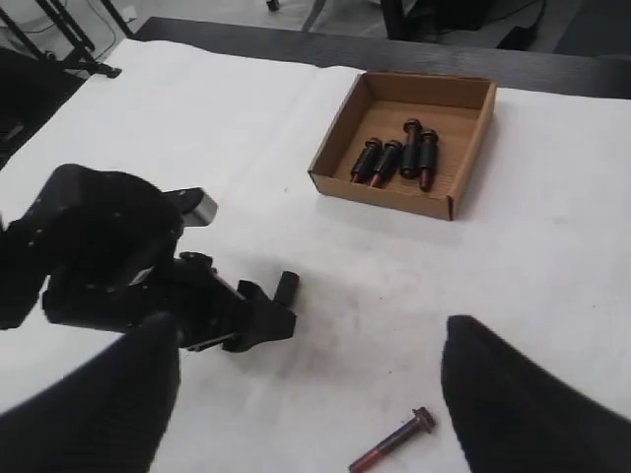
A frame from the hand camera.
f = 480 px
**Say how far the spot at pixel column 137, row 21 is from the spot at pixel column 18, row 332.
A. 1908.9 cm
B. 475.4 cm
C. 237.2 cm
D. 952.6 cm**
C. 237.2 cm

**distance camera the spot at pixel column 456, row 164
A. 109.5 cm
B. 50.7 cm**
B. 50.7 cm

**Looking at this photo, what's the depth of the spot at pixel column 232, row 196?
A. 510.8 cm
B. 119.2 cm
C. 57.6 cm
D. 246.7 cm**
C. 57.6 cm

**distance from the spot at pixel column 514, row 361 to the spot at pixel column 524, row 458?
A. 3.6 cm
B. 1.8 cm**
B. 1.8 cm

**How far into the scene is the spot at pixel column 137, row 21, counting from the camera?
A. 165.3 cm
B. 254.3 cm**
B. 254.3 cm

**What distance is the spot at pixel column 93, row 230 from the camera at?
A. 265.4 cm
B. 60.8 cm
C. 29.1 cm
D. 127.0 cm**
C. 29.1 cm

